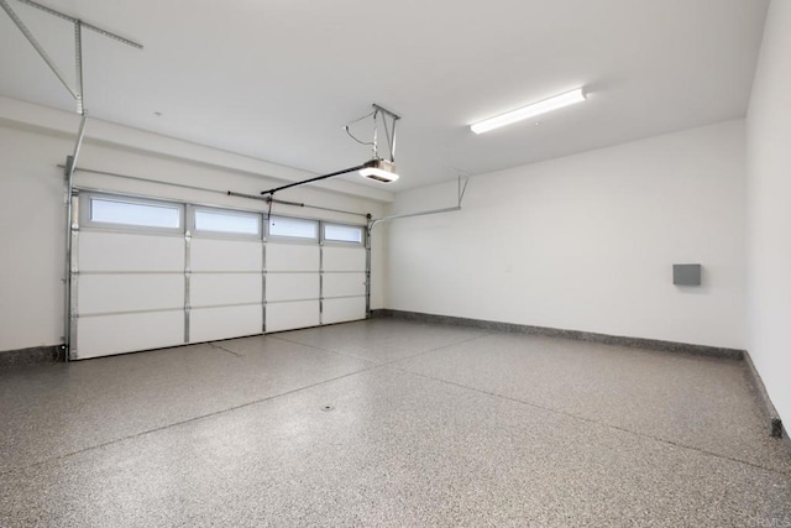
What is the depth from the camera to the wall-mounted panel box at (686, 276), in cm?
440.2
